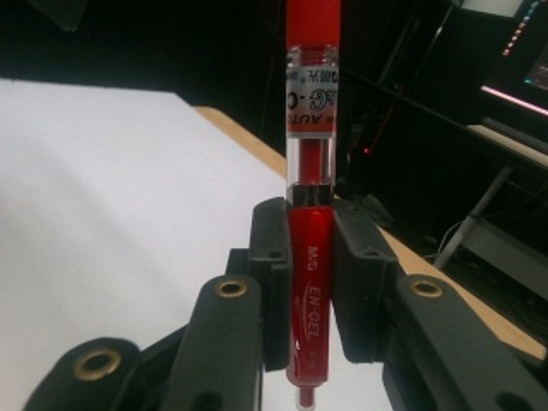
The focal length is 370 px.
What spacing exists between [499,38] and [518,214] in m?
0.82

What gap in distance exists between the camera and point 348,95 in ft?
5.01

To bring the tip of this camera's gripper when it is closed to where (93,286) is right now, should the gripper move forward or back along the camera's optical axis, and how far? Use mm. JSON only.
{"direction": "forward", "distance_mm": 143}

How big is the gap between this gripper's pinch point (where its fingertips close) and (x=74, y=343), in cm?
17.9

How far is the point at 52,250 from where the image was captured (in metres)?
0.27

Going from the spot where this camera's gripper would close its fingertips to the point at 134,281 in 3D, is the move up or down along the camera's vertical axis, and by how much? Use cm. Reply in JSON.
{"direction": "down", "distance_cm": 5.0}

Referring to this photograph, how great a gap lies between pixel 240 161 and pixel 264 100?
1.02m

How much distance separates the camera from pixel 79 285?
0.25m

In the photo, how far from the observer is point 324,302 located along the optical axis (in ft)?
0.29

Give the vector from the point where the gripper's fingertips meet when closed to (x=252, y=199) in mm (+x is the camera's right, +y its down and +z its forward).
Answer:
(-33, -14, 329)

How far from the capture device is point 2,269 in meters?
0.24

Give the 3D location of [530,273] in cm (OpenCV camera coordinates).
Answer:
(104.7, 27.6, 152.7)

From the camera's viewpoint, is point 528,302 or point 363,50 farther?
point 528,302

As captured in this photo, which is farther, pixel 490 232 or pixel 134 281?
pixel 490 232

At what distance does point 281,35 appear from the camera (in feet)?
4.45

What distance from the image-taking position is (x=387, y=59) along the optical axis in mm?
1950

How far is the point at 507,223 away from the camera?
6.044 ft

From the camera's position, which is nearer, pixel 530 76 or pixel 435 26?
pixel 530 76

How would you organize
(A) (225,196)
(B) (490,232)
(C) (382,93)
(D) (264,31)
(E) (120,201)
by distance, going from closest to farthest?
(E) (120,201) → (A) (225,196) → (C) (382,93) → (D) (264,31) → (B) (490,232)

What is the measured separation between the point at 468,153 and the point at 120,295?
169.5 cm

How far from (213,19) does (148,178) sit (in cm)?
102.8

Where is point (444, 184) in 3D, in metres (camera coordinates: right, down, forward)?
(0.786, -0.099, 1.726)

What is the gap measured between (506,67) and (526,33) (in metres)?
0.12

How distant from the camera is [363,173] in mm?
2178

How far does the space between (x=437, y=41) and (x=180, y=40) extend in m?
1.34

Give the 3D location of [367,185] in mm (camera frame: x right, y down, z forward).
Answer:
(546, -116, 2190)

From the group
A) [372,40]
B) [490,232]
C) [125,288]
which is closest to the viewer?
[125,288]
